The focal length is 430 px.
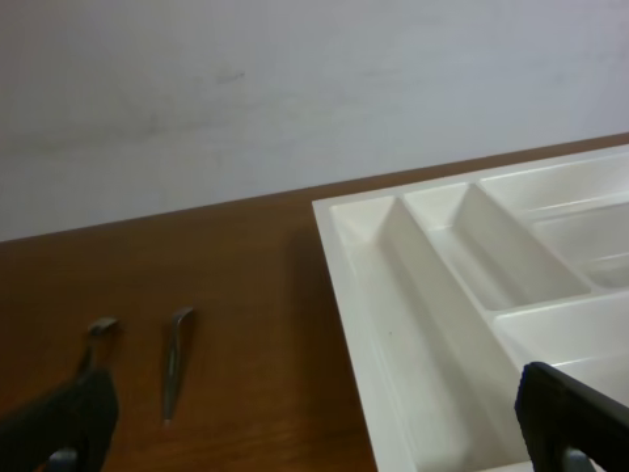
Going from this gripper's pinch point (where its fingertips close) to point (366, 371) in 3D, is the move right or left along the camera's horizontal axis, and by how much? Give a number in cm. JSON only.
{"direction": "right", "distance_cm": 3.1}

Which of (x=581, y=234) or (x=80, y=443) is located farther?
(x=581, y=234)

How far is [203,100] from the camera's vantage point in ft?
1.782

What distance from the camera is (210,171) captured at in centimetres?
58.5

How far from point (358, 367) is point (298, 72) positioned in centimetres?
40.8

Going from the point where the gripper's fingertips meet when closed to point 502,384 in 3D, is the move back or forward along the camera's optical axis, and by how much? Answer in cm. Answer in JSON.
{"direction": "forward", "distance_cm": 15.9}

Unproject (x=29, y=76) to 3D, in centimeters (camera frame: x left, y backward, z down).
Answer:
(34.2, -51.0, -19.1)

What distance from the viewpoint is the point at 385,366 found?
31.2 cm

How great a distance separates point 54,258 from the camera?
534 mm

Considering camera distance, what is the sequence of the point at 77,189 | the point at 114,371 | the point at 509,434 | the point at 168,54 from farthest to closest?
1. the point at 77,189
2. the point at 168,54
3. the point at 114,371
4. the point at 509,434

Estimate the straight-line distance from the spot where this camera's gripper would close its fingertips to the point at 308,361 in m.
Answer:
0.239

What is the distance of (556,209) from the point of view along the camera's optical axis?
465 millimetres

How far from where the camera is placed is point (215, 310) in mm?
399

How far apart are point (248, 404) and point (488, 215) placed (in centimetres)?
28.1

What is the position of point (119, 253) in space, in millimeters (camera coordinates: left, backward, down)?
(238, -522, 22)

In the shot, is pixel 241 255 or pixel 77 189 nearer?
pixel 241 255

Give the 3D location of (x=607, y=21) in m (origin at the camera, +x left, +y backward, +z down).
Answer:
(-0.391, -0.558, -0.286)

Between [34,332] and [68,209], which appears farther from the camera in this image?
[68,209]

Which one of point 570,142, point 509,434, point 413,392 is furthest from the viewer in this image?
point 570,142

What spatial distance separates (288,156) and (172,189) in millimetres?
167

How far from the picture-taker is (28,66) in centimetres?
50.6

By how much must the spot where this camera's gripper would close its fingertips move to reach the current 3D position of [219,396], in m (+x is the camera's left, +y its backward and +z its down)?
(0.069, -0.214, 0.083)

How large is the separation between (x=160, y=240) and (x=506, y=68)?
20.09 inches

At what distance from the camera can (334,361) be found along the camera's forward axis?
0.322 metres

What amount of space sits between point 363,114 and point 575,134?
12.87 inches

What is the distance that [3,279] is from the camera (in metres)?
0.507

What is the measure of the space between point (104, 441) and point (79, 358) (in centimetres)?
32.3
